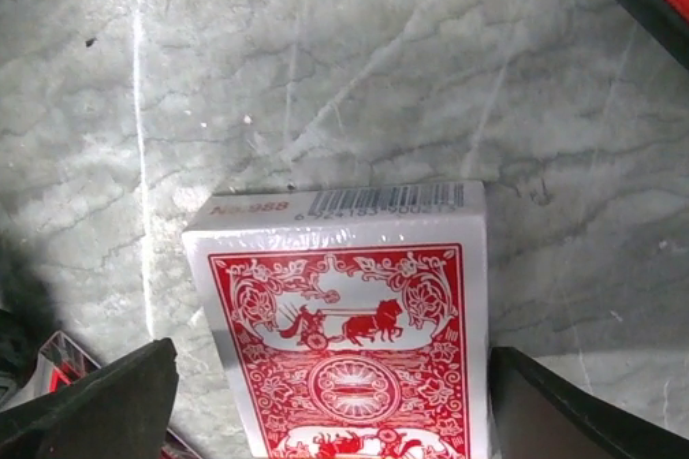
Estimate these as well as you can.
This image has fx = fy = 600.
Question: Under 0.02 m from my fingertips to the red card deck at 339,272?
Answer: No

